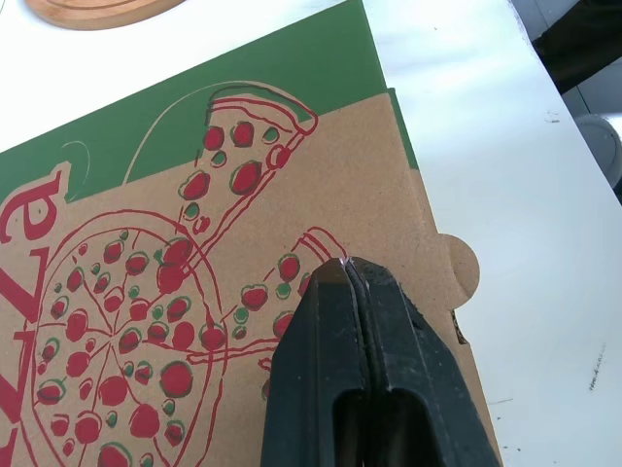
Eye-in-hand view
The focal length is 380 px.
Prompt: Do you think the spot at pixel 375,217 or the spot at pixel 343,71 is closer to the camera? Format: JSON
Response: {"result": "spot at pixel 375,217"}

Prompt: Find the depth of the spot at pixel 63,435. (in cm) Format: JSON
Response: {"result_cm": 11.7}

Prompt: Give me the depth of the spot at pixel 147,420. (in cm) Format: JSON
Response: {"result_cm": 10.9}

